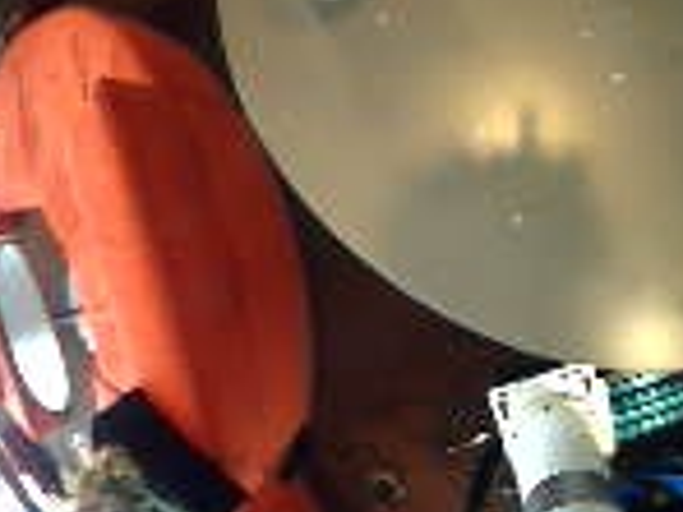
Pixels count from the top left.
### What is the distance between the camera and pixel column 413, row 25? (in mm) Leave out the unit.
284

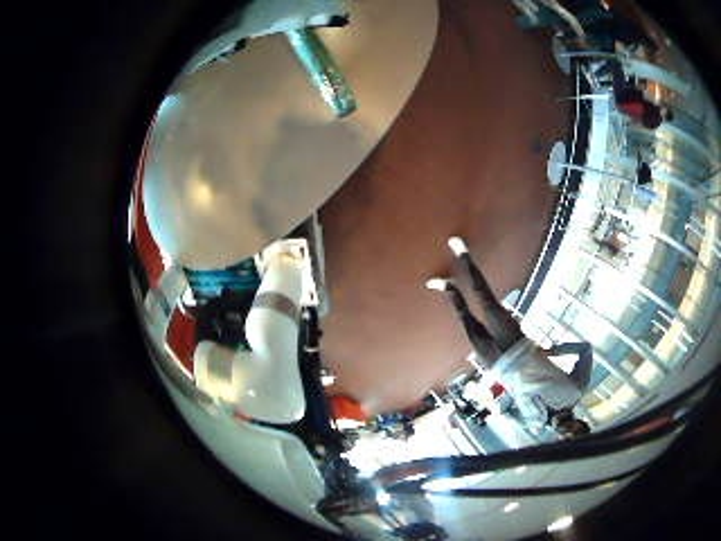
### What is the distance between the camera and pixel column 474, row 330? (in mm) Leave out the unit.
1085

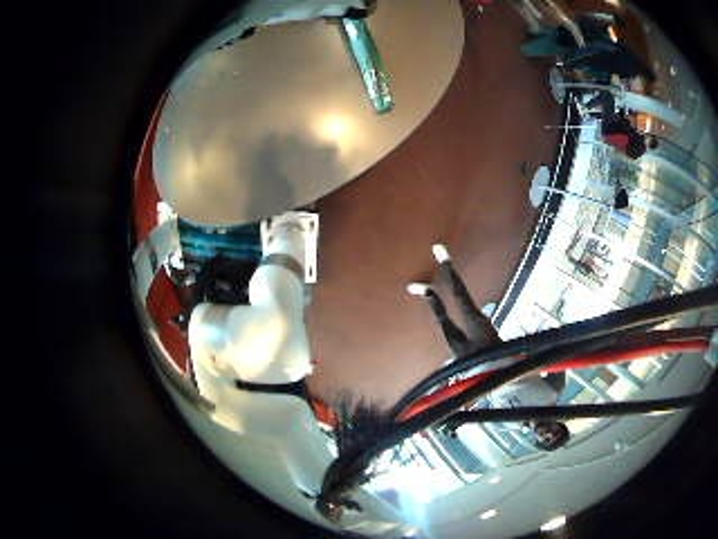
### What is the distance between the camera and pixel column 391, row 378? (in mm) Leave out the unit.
2148

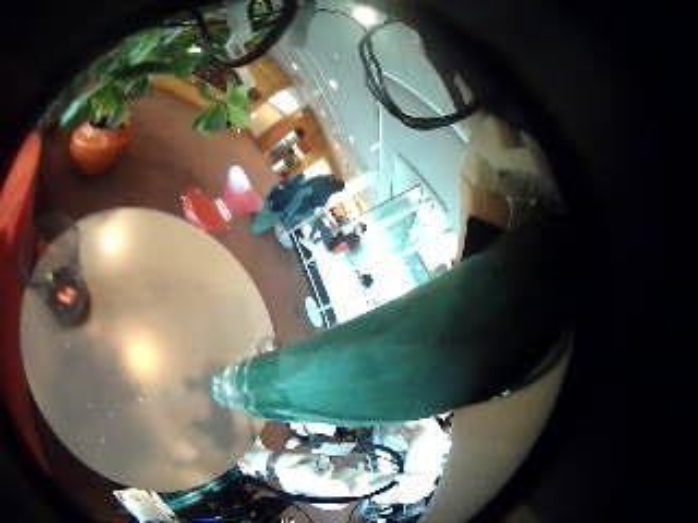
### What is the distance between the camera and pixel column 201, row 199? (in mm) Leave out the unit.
1157

